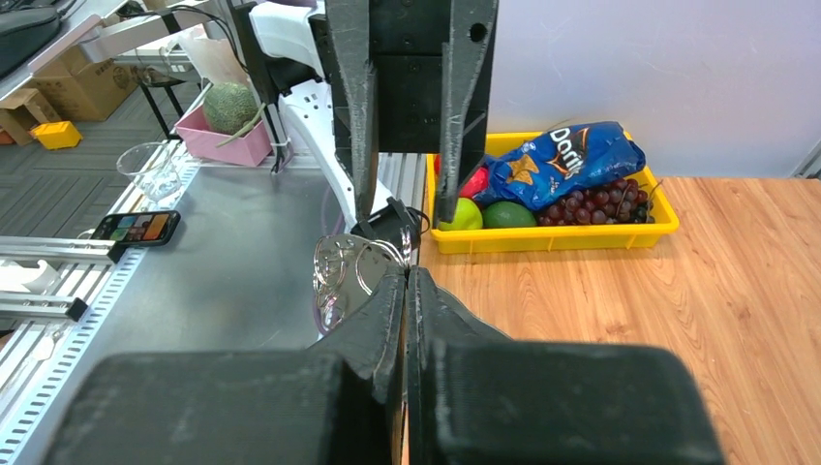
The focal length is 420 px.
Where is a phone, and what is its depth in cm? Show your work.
Location: (143, 230)
Edge pixels: (93, 233), (176, 227)
Apparent size = √((176 − 93)² + (233 − 227)²) = 83 px
Physical size ≈ 15.2 cm
Depth = focal length × physical size / apparent size = 420 × 15.2 / 83 = 76.9 cm
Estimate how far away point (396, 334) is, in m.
0.090
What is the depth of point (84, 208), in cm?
198.5
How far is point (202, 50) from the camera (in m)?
0.861
